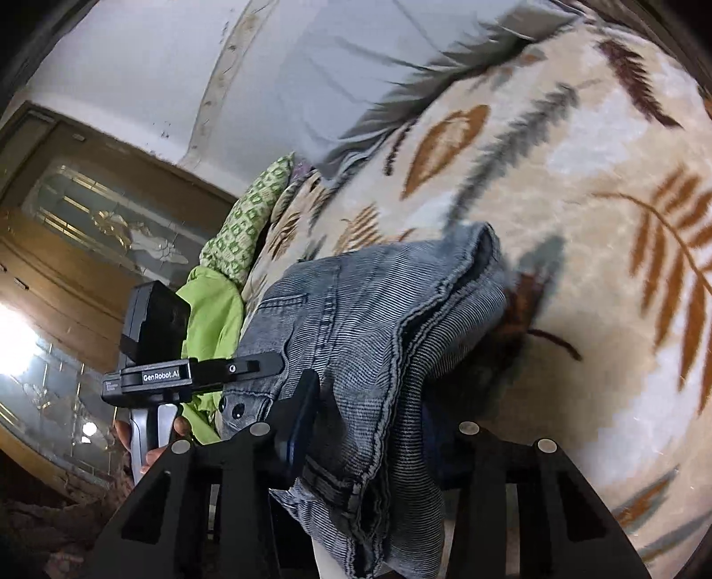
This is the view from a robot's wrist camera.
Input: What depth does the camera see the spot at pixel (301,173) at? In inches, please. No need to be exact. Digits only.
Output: 30
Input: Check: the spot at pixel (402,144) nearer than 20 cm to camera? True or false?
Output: False.
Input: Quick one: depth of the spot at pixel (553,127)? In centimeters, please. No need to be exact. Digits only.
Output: 16
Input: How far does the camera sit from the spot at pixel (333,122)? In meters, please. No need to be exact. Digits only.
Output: 0.44
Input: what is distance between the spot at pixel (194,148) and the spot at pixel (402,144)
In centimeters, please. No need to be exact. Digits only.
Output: 120
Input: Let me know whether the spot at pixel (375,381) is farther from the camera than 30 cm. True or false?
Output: False.
